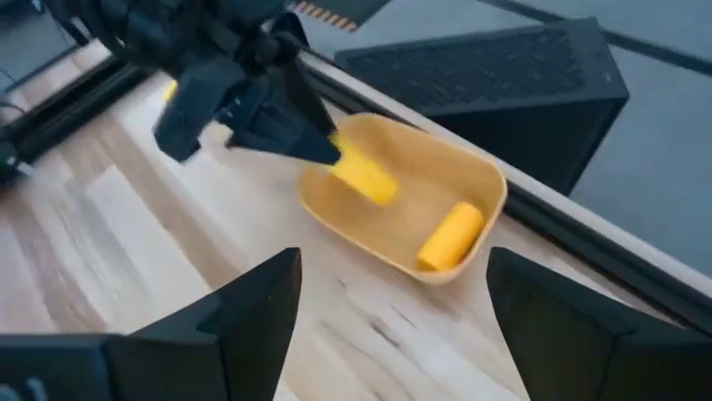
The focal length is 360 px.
Q: What distance separates the surface at column 312, row 96 from the camera? No need to be exact.
A: ~11 inches
Q: Is the yellow bar seen at column 362, row 177 or the surface at column 109, row 251 the nearer one?
A: the yellow bar seen at column 362, row 177
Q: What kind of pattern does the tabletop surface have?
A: It has a wood-grain pattern of light and darker brown strips.
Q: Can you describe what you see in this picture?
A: Another black robotic gripper holds a yellow piece over an oval tan container with a second yellow piece inside, on a wooden tabletop, while my own dark gripper fingers show at the bottom.
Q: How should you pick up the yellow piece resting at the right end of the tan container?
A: I should lower my open fingers on either side of its long body and close gently, without bumping the container's wall.
